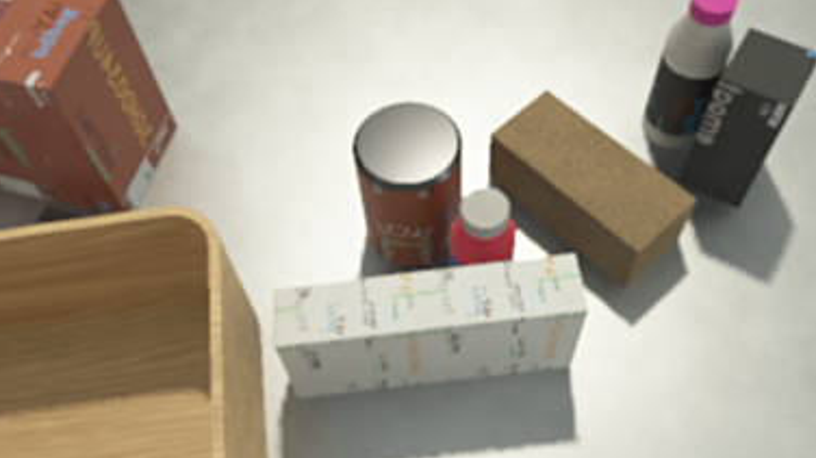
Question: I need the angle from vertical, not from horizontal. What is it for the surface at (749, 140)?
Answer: approximately 0 deg

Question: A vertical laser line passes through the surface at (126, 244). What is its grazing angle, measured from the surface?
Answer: approximately 0 deg

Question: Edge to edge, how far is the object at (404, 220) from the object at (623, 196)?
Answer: approximately 3.7 centimeters

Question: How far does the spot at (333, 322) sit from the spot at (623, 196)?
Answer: approximately 22.4 centimeters

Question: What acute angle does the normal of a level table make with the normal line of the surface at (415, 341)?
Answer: approximately 89 deg

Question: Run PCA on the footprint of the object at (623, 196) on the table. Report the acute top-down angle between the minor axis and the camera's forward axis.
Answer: approximately 48 deg

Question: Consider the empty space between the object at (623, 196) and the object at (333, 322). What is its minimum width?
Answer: approximately 4.8 centimeters

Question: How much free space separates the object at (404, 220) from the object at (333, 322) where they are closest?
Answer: approximately 5.0 centimeters

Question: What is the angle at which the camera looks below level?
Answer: approximately 59 deg

